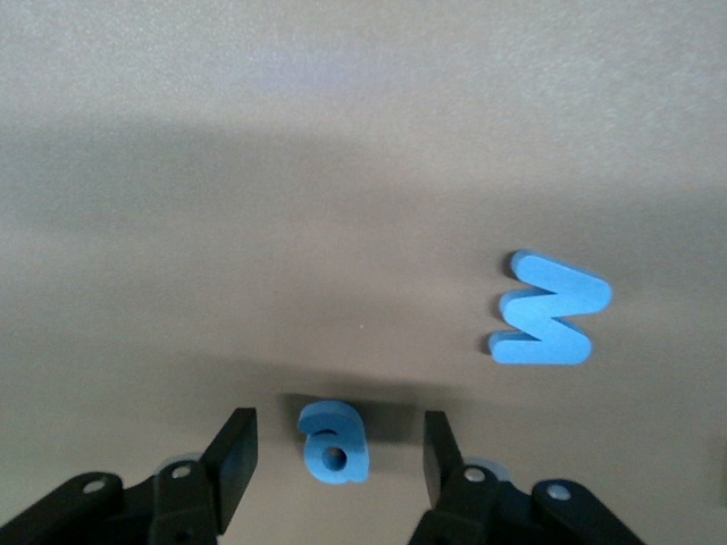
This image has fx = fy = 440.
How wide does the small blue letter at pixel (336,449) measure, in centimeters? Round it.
approximately 2 centimeters
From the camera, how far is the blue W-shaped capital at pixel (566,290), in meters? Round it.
approximately 0.14 meters
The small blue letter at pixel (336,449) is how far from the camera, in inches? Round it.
approximately 7 inches
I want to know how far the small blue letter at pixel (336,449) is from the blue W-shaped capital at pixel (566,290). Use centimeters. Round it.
approximately 10 centimeters
